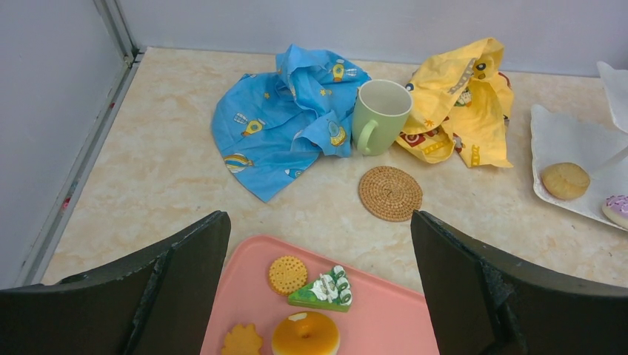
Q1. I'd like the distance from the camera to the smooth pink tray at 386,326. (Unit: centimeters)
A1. 37.4

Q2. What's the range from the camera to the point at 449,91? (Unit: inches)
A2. 21.0

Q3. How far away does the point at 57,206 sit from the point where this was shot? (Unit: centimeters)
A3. 47.0

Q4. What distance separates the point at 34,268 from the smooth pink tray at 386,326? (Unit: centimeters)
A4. 46.0

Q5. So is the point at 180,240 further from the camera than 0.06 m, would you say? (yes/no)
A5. yes

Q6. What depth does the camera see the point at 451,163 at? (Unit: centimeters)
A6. 54.3

